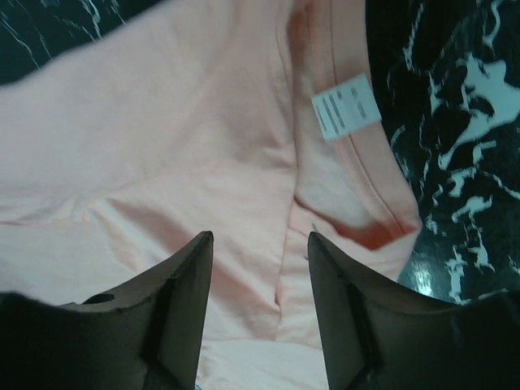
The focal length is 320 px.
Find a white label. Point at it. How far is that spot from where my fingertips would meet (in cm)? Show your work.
Where the fingertips would meet: pixel (259, 240), depth ≈ 14.9 cm
White label: pixel (345, 109), depth ≈ 17.1 cm
Ahead = object depth - fingertip depth = 17.1 - 14.9 = 2.2 cm
Right of the fingertips ≈ 4.6 cm
Down from the fingertips ≈ -6.8 cm
Straight-line distance = √(ahead² + right² + down²) = √(2.2² + 4.6² + (-6.8)²) = 8.5 cm
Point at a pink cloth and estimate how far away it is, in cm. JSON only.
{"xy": [171, 130], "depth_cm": 21.7}
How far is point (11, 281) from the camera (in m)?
0.423
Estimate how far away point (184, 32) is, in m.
0.178
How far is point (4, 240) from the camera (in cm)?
37.1
